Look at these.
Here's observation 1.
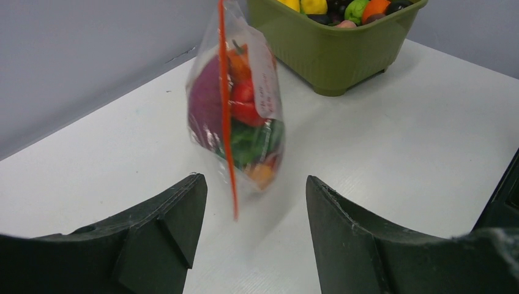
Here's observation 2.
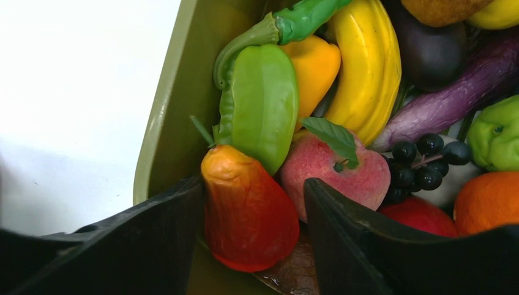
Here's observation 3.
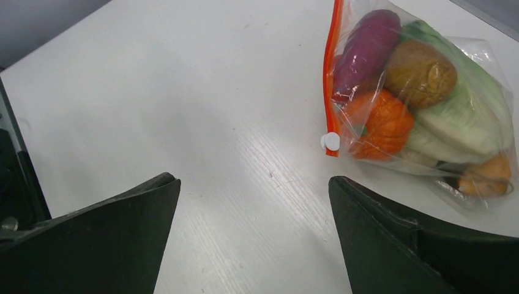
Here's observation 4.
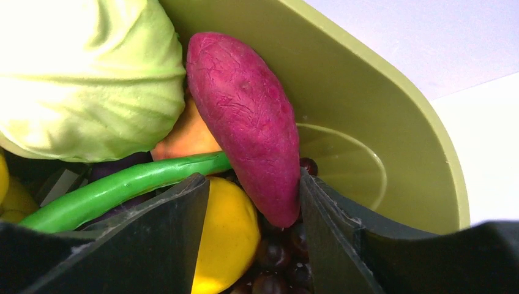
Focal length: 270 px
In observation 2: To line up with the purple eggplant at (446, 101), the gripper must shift right.
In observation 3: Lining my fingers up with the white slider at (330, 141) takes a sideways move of six centimetres to the right.
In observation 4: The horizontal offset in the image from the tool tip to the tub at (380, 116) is seven centimetres to the right.
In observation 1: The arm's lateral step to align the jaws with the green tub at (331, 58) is thirteen centimetres to the right.
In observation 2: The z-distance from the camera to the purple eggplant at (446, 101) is twenty-one centimetres.
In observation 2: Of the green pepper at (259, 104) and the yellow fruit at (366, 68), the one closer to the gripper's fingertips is the green pepper.
